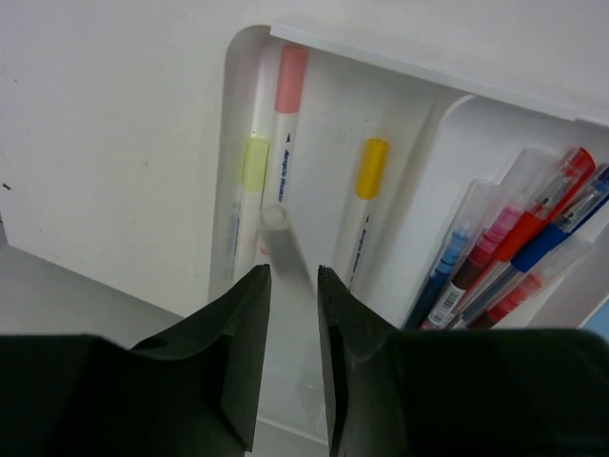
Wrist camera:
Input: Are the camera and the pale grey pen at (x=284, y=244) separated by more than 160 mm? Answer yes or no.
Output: yes
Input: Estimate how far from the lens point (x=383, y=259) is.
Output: about 22.3 cm
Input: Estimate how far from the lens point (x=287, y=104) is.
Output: about 19.0 cm
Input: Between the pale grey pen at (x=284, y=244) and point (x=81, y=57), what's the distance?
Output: about 16.1 cm
